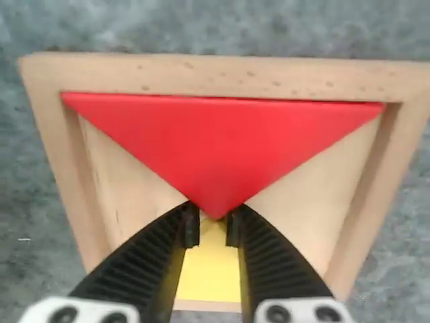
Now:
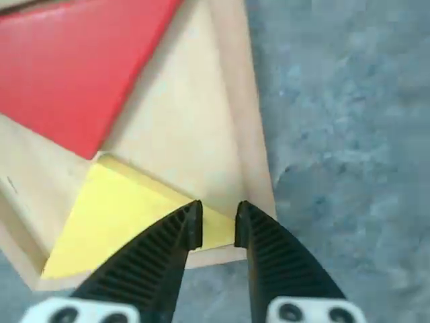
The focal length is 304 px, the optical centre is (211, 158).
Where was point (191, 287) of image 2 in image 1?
out of view
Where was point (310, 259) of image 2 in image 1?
on the gripper
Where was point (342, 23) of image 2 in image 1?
out of view
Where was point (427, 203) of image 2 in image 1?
out of view
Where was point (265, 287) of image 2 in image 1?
on the gripper
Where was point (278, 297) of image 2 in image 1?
on the gripper
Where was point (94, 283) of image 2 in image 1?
on the gripper
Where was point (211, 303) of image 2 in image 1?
out of view
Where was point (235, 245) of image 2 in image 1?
on the gripper
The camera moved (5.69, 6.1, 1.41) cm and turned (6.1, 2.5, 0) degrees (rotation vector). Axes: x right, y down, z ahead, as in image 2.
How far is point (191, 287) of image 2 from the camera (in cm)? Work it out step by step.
Same point in image 1: out of view, so can't triangulate
Estimated depth ≈ 16.8 cm
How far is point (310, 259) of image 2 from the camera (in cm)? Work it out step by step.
Same point in image 1: it moves with the camera, so can't triangulate
Estimated depth ≈ 9.5 cm
